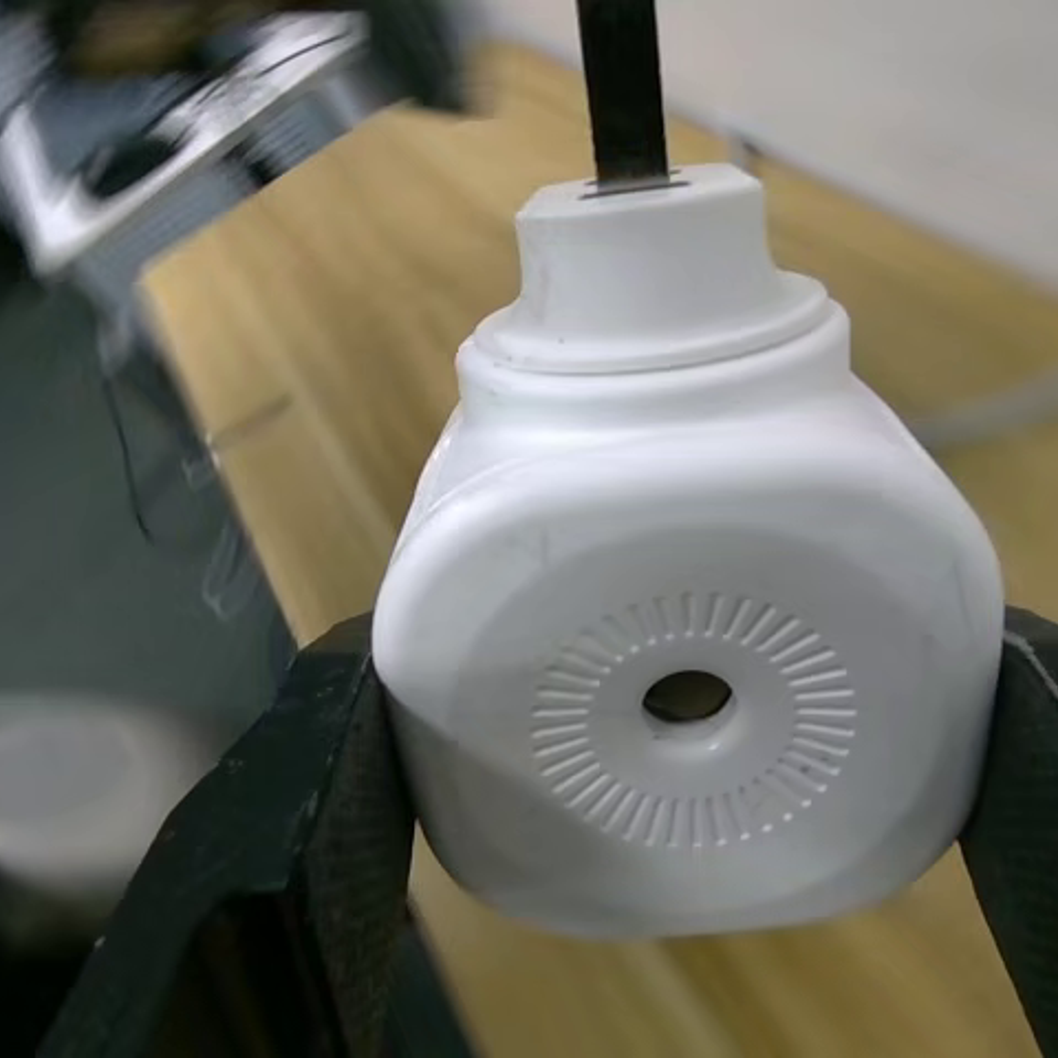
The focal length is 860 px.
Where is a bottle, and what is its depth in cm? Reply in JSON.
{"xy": [691, 611], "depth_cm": 7.3}
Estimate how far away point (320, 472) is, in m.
0.38
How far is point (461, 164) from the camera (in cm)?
51.4
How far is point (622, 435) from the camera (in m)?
0.07
